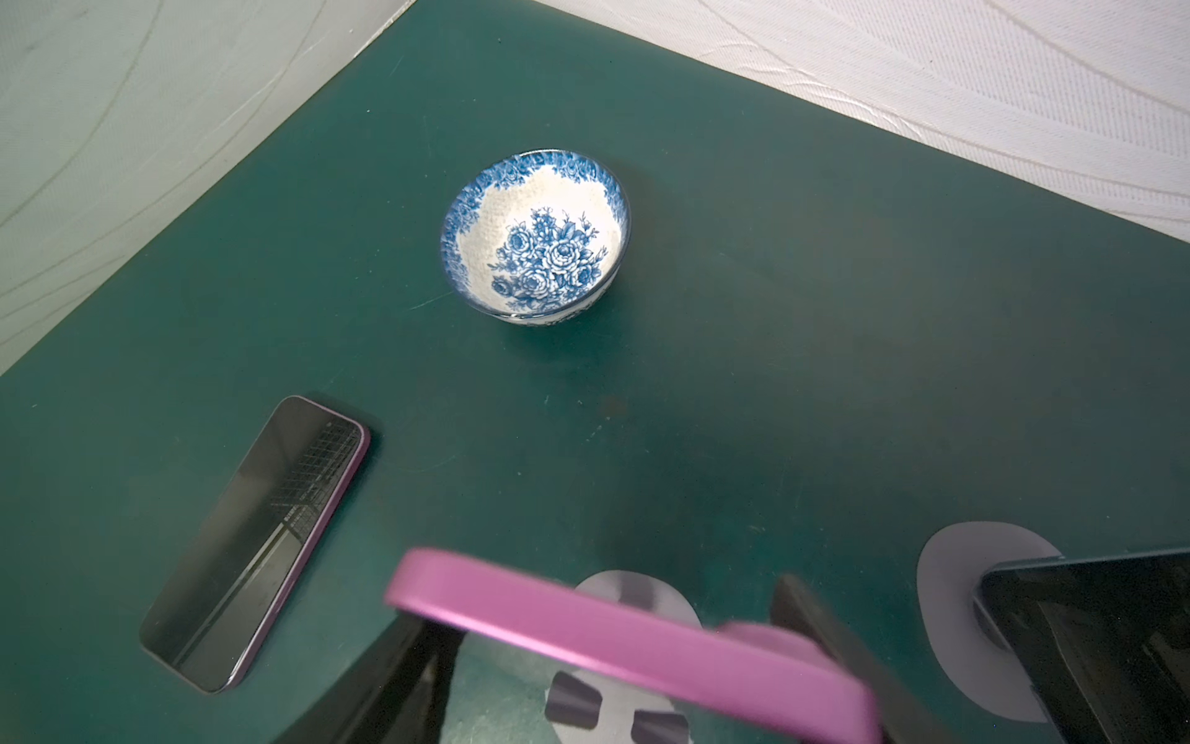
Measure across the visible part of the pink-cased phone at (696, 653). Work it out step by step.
Physical size ~ 6.5 cm
Endpoints: (403, 559), (878, 711)
Size in the image = sqrt((878 - 403)**2 + (711 - 559)**2) = 499 px
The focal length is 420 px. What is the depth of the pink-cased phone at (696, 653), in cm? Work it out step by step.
Distance from the camera = focal length * physical size / size in the image = 420 * 6.5 / 499 = 5.5 cm
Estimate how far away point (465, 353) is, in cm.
29.3
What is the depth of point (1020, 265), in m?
0.284
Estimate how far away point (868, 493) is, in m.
0.239
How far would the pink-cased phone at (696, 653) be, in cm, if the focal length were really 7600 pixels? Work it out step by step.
Distance from the camera = focal length * physical size / size in the image = 7600 * 6.5 / 499 = 99.0 cm
